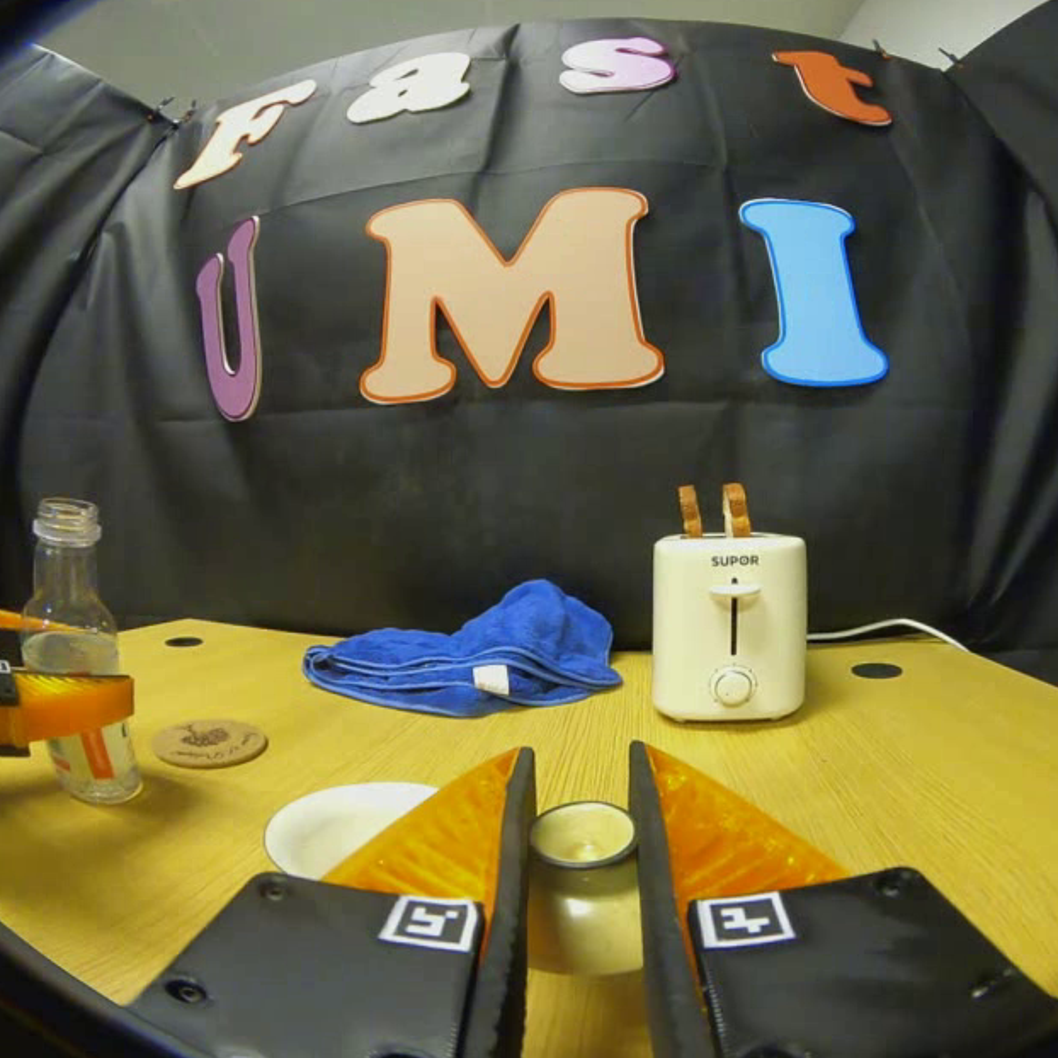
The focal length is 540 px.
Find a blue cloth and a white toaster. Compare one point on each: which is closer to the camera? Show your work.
Blue cloth: pixel (538, 638), depth ≈ 57.7 cm
White toaster: pixel (727, 575), depth ≈ 42.8 cm
Comparison: 42.8 < 57.7
Closer to the camera: white toaster
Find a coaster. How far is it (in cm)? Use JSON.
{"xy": [204, 745], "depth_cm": 30.4}
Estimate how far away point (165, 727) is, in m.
0.334
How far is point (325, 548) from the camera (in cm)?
71.7
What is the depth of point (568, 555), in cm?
70.2
